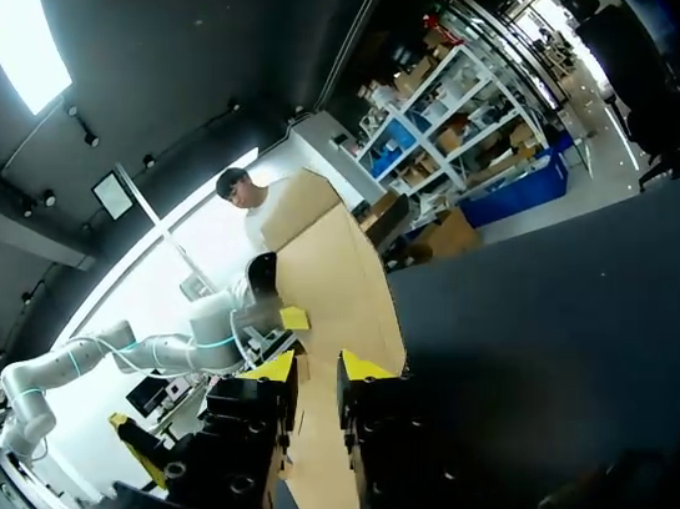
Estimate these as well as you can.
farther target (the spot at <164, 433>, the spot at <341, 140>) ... the spot at <341, 140>
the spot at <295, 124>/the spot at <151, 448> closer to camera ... the spot at <151, 448>
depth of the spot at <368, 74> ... 3.5 m
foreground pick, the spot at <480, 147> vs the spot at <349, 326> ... the spot at <349, 326>
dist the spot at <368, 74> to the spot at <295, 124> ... 1.5 m
